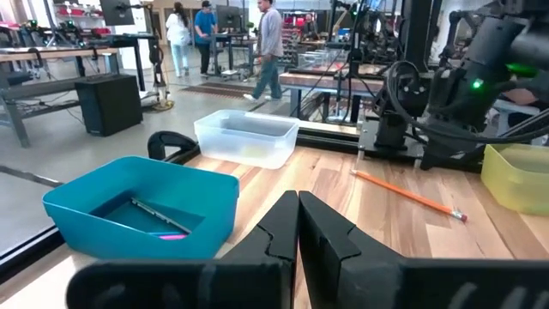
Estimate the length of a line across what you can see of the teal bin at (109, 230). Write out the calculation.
True size: about 19.7 cm
Opposite edges: (45, 207), (235, 207)
Size in pixels = 235 - 45 = 190 px
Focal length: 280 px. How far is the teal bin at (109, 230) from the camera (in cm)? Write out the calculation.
Depth = focal length * true size / size in pixels = 280 * 19.7 / 190 = 29.0 cm
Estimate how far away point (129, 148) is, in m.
2.704
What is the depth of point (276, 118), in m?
0.596
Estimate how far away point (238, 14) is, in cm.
483.3
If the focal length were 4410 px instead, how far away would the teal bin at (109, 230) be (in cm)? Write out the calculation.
Depth = focal length * true size / size in pixels = 4410 * 19.7 / 190 = 457.2 cm
